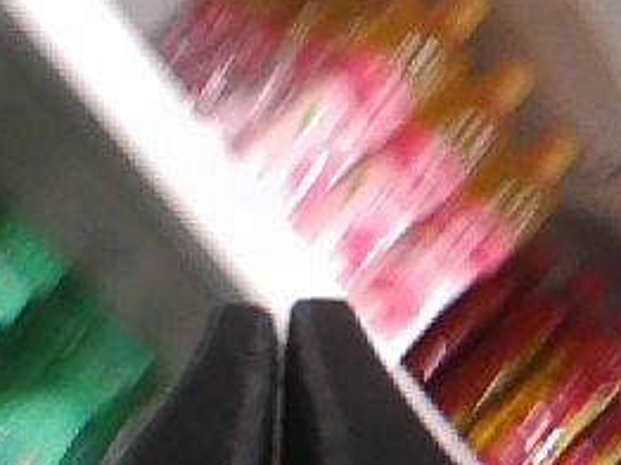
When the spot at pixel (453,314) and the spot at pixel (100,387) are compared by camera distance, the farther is the spot at pixel (453,314).
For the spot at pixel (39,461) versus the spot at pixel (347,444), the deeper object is the spot at pixel (39,461).
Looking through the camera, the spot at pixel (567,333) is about 96.8 centimetres away.
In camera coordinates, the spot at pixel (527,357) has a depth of 92.5 centimetres.
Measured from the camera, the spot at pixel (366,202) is 77.7 centimetres away.
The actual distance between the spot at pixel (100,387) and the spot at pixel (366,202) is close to 20.9 centimetres.
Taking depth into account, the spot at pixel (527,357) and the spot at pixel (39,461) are 41.5 centimetres apart.
